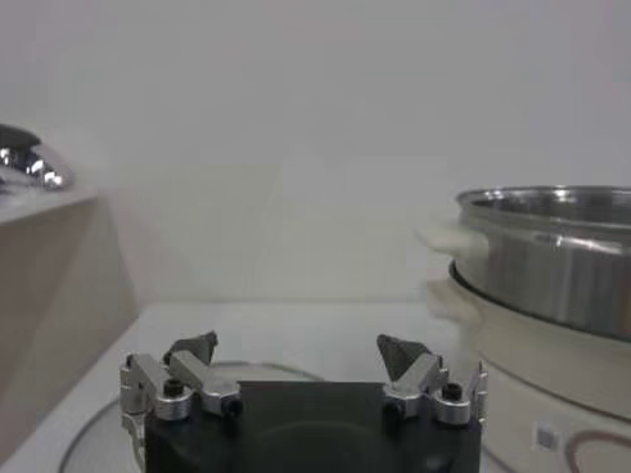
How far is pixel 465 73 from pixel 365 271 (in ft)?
1.163

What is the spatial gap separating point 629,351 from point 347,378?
294mm

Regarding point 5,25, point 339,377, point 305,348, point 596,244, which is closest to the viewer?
point 596,244

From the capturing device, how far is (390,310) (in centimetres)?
70.1

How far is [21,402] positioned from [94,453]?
22.82 inches

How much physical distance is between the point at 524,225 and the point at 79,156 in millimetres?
691

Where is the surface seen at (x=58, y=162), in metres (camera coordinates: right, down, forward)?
(-0.430, -0.124, 0.674)

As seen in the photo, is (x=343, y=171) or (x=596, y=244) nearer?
(x=596, y=244)

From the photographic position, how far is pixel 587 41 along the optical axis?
2.196 feet

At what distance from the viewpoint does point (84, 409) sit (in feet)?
1.480

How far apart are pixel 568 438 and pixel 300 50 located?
0.602m

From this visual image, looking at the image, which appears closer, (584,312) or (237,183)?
(584,312)

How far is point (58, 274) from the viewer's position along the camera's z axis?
2.446 feet

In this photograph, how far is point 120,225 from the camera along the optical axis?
2.381 ft

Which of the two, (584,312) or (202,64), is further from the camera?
(202,64)

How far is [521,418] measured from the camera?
347mm

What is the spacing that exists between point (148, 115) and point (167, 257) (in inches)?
9.69

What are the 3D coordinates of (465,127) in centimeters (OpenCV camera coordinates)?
(23.9, -17.4, 69.5)

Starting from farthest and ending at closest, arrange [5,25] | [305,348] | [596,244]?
1. [5,25]
2. [305,348]
3. [596,244]

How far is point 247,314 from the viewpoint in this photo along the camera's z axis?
692 mm

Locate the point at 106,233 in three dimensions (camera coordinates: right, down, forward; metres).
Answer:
(-0.375, -0.006, 0.729)

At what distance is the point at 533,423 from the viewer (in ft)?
1.111

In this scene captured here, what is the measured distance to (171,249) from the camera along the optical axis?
734mm
